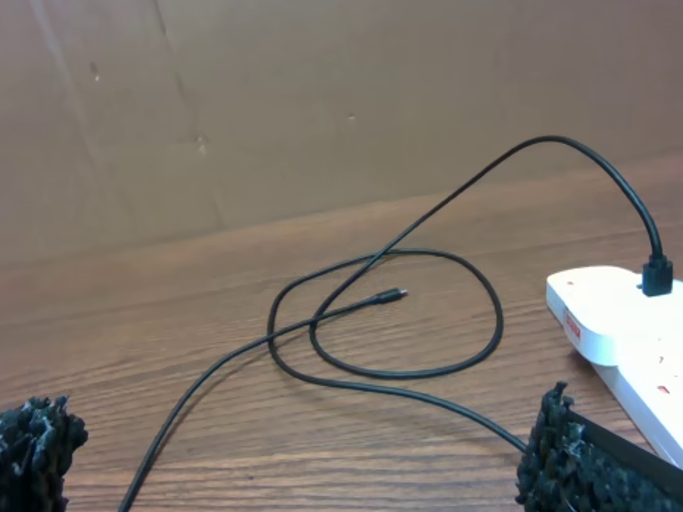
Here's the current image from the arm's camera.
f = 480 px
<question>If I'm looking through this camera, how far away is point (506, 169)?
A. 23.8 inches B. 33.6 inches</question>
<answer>A. 23.8 inches</answer>
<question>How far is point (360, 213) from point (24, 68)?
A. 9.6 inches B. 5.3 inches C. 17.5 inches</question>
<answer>C. 17.5 inches</answer>
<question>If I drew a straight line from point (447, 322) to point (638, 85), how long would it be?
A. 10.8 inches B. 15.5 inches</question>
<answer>B. 15.5 inches</answer>
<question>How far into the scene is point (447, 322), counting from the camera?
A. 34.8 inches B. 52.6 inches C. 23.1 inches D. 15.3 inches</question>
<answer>D. 15.3 inches</answer>
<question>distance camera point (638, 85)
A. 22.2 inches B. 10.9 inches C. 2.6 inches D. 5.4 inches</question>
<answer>A. 22.2 inches</answer>
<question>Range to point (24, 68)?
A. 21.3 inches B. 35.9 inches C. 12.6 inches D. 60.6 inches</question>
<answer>A. 21.3 inches</answer>
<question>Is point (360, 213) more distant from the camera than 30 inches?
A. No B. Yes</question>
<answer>A. No</answer>
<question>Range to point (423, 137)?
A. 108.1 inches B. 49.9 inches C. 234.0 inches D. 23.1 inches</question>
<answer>D. 23.1 inches</answer>
